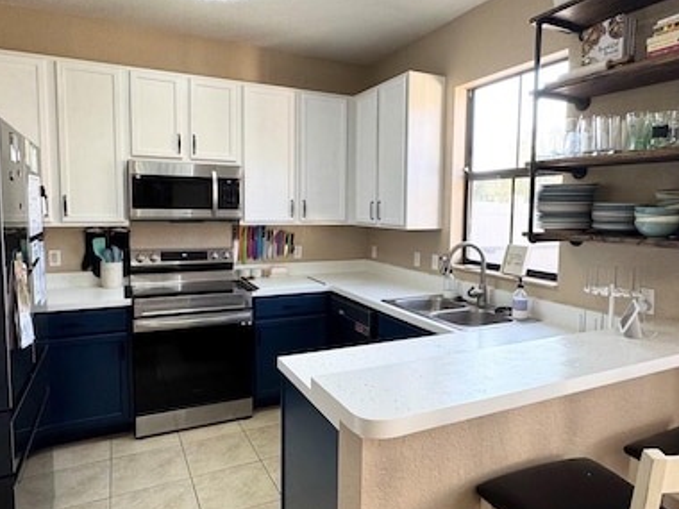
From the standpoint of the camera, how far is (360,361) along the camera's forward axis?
60.1 inches

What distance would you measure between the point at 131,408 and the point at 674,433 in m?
2.77

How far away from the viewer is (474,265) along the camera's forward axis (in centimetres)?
301

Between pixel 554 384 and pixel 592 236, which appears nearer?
pixel 554 384

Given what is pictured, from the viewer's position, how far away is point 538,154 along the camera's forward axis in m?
2.22

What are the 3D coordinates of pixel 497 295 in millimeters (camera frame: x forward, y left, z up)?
(2773, -946, -243)

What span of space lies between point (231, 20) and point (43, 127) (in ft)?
4.45

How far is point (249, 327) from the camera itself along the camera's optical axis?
3.12 metres

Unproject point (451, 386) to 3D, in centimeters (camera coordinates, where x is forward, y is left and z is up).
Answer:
(119, -29, -34)

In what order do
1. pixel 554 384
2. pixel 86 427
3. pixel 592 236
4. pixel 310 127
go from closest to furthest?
1. pixel 554 384
2. pixel 592 236
3. pixel 86 427
4. pixel 310 127

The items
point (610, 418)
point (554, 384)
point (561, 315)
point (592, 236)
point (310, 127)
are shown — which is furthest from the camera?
point (310, 127)

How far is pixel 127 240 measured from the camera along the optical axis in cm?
336

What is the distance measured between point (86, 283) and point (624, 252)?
10.6 feet

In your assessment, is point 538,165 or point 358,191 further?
point 358,191

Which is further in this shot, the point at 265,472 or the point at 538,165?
the point at 265,472

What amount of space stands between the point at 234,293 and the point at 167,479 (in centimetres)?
113

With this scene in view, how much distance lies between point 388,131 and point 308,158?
0.71 metres

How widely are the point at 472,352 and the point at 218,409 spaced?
2138mm

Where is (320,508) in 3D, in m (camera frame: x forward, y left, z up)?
(1.42, 0.05, -0.76)

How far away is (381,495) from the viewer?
1127mm

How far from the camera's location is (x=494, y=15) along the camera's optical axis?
2668mm

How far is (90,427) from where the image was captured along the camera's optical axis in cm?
284

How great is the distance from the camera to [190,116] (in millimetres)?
3234
